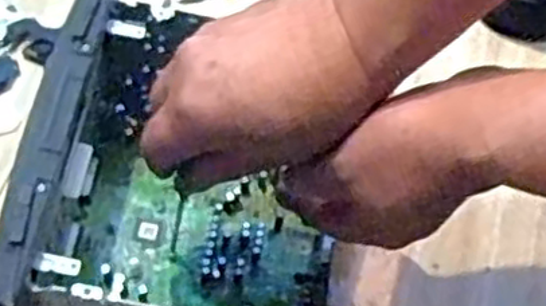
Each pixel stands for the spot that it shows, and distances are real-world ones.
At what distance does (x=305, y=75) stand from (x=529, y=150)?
0.096 metres

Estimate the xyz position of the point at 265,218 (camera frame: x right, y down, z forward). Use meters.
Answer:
(-0.005, 0.040, 0.550)

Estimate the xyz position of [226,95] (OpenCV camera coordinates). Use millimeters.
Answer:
(-20, -24, 380)

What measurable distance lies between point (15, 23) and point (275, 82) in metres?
0.308

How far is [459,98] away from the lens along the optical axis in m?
0.376

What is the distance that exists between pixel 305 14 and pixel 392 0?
4.7cm

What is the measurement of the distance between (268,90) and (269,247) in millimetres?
185

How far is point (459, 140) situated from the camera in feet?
1.204

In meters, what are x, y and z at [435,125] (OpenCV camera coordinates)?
(0.067, -0.011, 0.374)

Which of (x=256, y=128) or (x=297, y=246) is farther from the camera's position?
(x=297, y=246)

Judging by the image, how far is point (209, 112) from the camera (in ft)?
1.256

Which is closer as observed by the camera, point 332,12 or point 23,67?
point 332,12

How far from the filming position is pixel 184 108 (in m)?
0.386

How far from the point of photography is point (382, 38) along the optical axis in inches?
14.45

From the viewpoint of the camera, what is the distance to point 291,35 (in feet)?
1.272

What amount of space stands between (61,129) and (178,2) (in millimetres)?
237

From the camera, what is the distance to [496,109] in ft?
1.182

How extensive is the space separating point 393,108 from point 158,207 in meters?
0.206

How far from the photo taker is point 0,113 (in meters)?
0.585

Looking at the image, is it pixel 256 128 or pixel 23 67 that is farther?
pixel 23 67

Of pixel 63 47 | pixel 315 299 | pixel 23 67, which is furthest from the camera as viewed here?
pixel 23 67

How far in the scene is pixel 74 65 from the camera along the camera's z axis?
0.460 metres

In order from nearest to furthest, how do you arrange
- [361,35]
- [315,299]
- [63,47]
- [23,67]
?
[361,35] → [63,47] → [315,299] → [23,67]
